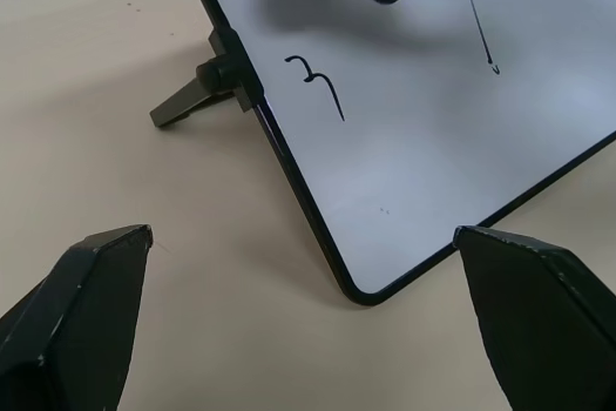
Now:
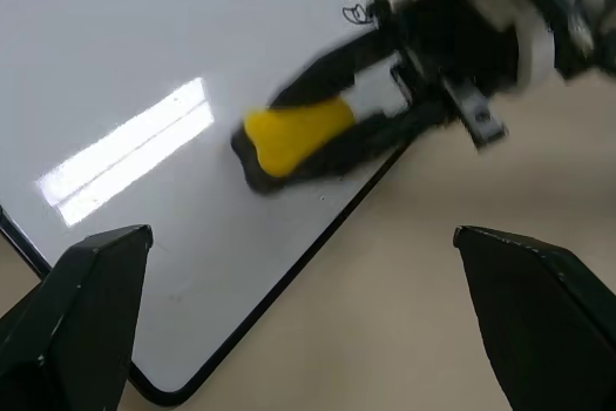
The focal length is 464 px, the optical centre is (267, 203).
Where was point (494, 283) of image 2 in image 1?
on the gripper
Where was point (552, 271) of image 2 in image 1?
on the gripper
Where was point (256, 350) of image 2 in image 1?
[454, 283]
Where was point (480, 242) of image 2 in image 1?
on the gripper
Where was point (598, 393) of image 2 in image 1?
on the gripper
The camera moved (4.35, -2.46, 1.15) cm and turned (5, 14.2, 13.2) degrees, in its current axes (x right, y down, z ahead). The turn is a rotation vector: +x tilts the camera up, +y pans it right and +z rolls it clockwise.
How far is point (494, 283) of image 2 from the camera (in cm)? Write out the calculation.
Match in image 1: it moves with the camera, so can't triangulate
Estimated depth: about 8.8 cm
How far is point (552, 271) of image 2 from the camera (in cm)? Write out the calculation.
Match in image 1: it moves with the camera, so can't triangulate
Estimated depth: about 7.2 cm
